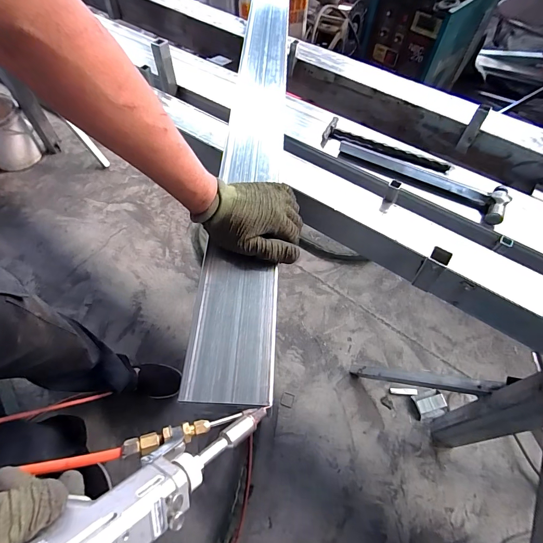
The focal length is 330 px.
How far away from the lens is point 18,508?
0.641 feet

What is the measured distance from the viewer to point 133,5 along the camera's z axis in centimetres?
106.0

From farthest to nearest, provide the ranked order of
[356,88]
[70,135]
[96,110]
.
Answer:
[70,135]
[356,88]
[96,110]

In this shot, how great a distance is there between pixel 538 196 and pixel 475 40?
1507mm

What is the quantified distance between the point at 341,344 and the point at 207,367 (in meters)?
0.93

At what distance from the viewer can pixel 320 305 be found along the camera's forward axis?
1302mm

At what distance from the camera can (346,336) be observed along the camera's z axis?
4.064 feet

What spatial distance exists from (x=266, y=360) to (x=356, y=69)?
2.650ft

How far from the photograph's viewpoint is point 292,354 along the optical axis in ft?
3.97

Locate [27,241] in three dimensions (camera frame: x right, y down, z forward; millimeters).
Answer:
(-1060, -130, 1452)

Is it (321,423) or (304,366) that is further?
(304,366)

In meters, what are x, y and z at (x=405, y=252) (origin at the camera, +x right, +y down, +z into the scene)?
(0.227, -0.032, 0.564)

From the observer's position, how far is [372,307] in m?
1.30

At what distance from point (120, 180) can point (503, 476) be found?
1.90 meters

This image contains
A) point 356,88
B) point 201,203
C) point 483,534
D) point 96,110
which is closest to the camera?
point 96,110

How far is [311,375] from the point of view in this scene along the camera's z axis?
1.17m

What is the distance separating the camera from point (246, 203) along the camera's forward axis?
427 millimetres

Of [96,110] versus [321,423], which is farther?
[321,423]

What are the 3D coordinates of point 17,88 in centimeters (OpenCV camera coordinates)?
(-112.5, -81.0, 147.9)

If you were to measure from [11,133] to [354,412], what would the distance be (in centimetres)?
183.8

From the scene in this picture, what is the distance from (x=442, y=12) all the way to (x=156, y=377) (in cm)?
178.6

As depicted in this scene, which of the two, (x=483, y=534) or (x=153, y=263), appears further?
(x=153, y=263)

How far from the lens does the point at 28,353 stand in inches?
24.30
